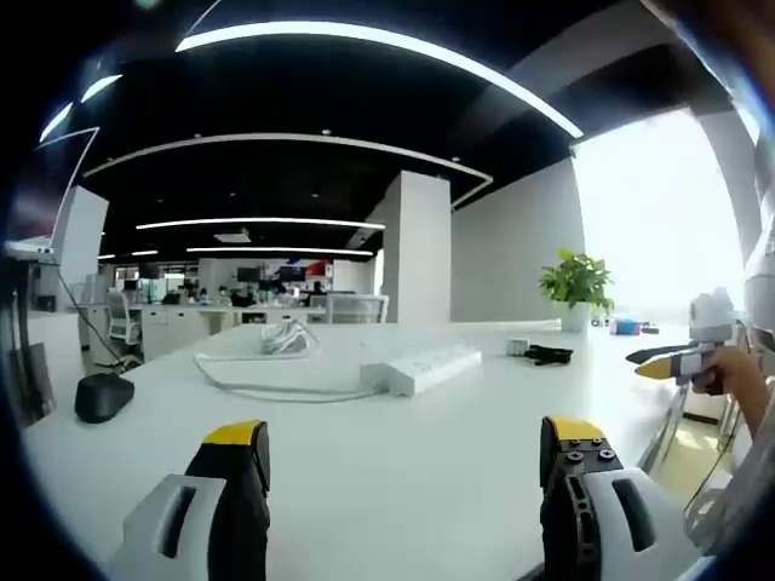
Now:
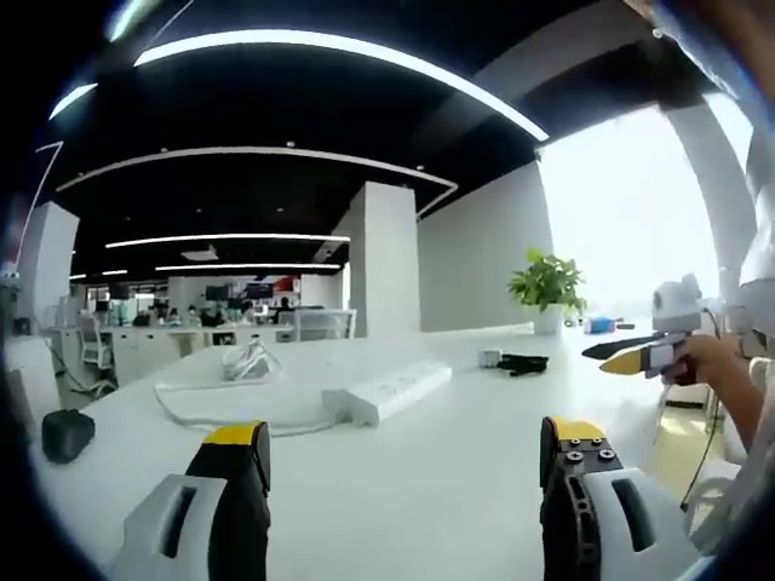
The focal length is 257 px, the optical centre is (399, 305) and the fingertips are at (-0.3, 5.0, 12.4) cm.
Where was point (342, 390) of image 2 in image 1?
[382, 363]
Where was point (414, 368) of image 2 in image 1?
[446, 350]
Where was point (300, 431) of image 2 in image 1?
[340, 398]
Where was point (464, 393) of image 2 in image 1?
[491, 379]
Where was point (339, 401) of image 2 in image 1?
[378, 373]
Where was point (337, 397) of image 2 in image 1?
[376, 370]
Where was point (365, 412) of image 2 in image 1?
[401, 384]
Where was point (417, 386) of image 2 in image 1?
[448, 366]
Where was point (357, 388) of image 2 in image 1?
[394, 362]
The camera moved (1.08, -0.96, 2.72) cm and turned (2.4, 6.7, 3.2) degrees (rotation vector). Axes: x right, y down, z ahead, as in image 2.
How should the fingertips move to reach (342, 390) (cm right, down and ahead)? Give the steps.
Same point in image 1: (382, 363)
Lens distortion: too large to triangulate
Estimated depth ≈ 27.8 cm
Right of the camera ≈ -6.6 cm
Down from the camera ≈ 9.7 cm
Offset = (right, down, depth) - fingertips = (-6.6, 9.7, 27.8) - (-0.3, 5.0, 12.4) = (-6.3, 4.7, 15.4) cm
Between the fingers? no
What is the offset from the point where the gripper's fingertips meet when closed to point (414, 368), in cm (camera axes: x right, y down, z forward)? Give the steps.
Same point in image 1: (446, 350)
Lens distortion: small
With the camera's turn undone = (446, 350) rotated by (-2.4, -6.7, -3.2) degrees = (418, 359)
Parallax in y = 359 - 368 = -9 px, too small to triangulate
Estimated depth ≈ 38.1 cm
Right of the camera ≈ 2.3 cm
Down from the camera ≈ 9.6 cm
Offset = (right, down, depth) - fingertips = (2.3, 9.6, 38.1) - (-0.3, 5.0, 12.4) = (2.6, 4.6, 25.7) cm
Between the fingers? no
